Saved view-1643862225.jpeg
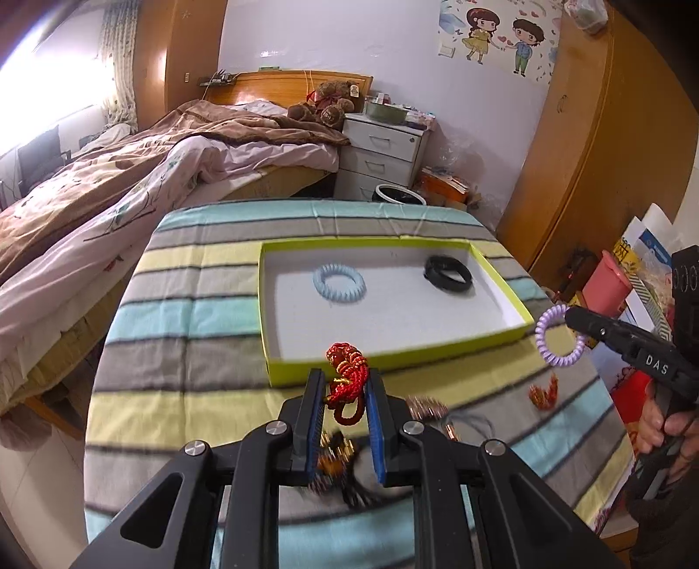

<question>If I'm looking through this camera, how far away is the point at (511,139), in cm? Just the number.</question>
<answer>116.3</answer>
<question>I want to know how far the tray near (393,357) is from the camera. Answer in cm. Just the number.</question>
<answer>20.1</answer>
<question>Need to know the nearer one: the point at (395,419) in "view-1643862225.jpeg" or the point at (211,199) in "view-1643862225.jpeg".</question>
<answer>point at (395,419) in "view-1643862225.jpeg"</answer>
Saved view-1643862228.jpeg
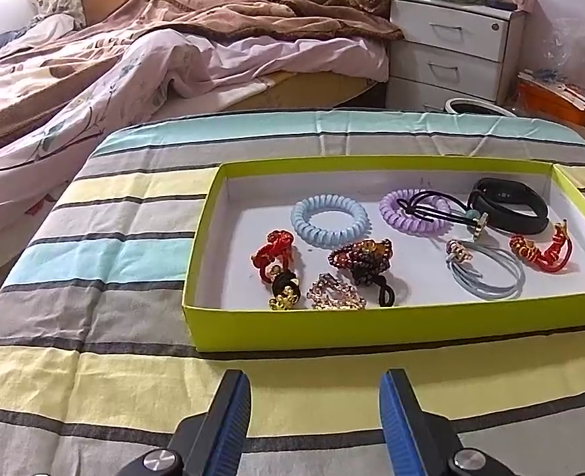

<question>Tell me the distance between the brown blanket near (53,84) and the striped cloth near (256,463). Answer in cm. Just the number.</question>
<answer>94.2</answer>
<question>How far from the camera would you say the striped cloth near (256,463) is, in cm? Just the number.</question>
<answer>16.3</answer>
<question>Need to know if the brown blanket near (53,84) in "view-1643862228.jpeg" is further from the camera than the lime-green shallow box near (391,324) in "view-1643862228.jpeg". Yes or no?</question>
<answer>Yes.</answer>
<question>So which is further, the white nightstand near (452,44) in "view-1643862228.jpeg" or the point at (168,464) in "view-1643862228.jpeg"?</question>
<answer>white nightstand near (452,44) in "view-1643862228.jpeg"</answer>
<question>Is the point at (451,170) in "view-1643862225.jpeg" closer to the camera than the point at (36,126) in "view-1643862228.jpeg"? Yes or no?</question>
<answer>No.</answer>
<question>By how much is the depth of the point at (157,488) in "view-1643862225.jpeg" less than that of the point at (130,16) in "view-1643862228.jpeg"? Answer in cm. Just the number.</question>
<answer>176.8</answer>
